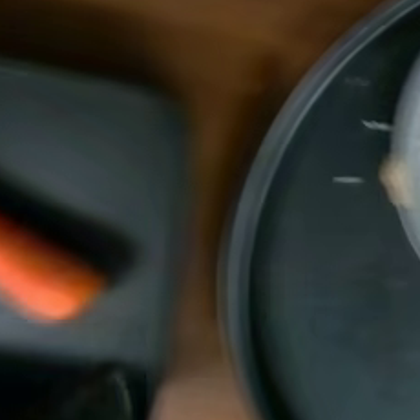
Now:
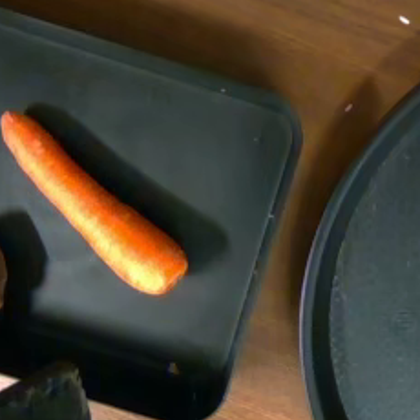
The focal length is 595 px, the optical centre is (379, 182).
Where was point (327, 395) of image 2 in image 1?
[271, 402]
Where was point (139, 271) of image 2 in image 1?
[45, 295]
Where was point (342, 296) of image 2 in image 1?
[274, 297]
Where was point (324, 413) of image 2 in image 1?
out of view
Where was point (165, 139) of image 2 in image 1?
[50, 147]
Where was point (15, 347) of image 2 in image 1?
out of view
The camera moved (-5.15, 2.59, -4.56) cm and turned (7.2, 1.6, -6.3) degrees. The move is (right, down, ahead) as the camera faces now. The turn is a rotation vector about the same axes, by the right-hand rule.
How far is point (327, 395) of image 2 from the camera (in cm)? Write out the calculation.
In image 1: (271, 402)
Lens distortion: small
With the camera's turn undone = (271, 402) rotated by (-7.2, -1.6, 6.3) degrees = (218, 478)
Disparity in x = 218 - 327 = -109 px
Pixels from centre = 218 - 379 = -161 px
Depth = (focal length * move right - pixels from centre * move ahead) / disparity = (595 * (-5.15) - (-161) * (-4.56)) / (-109) = (-3064.25 - 734.16) / (-109) = -3798.41 / (-109) = 34.8 cm
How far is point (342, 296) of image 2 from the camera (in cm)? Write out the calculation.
In image 1: (274, 297)
Lens distortion: small
With the camera's turn undone = (274, 297) rotated by (-7.2, -1.6, 6.3) degrees = (236, 364)
Disparity in x = 236 - 342 = -106 px
Pixels from centre = 236 - 379 = -143 px
Depth = (focal length * move right - pixels from centre * move ahead) / disparity = (595 * (-5.15) - (-143) * (-4.56)) / (-106) = (-3064.25 - 652.08) / (-106) = -3716.33 / (-106) = 35.1 cm
